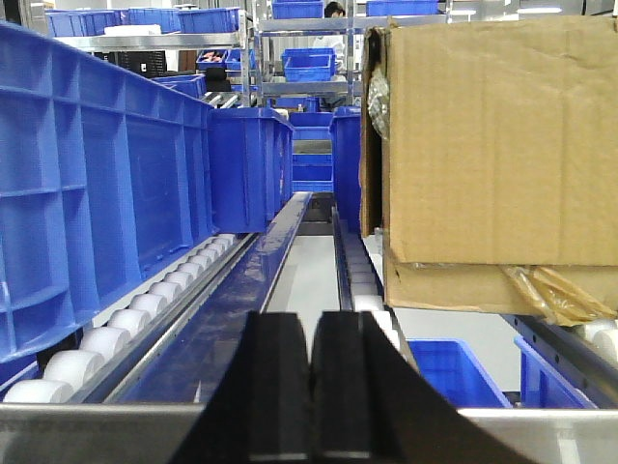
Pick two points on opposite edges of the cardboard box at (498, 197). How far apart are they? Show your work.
True size: about 19.6 cm
Edge pixels: (498, 21), (498, 313)
Apparent size = 313 - 21 = 292 px
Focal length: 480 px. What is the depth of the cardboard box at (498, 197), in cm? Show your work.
Depth = focal length * true size / apparent size = 480 * 19.6 / 292 = 32.2 cm
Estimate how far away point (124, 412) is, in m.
0.169
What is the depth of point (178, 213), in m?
0.490
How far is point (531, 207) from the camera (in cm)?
31.4
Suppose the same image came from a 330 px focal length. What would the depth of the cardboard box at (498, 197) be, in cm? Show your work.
Depth = focal length * true size / apparent size = 330 * 19.6 / 292 = 22.2 cm
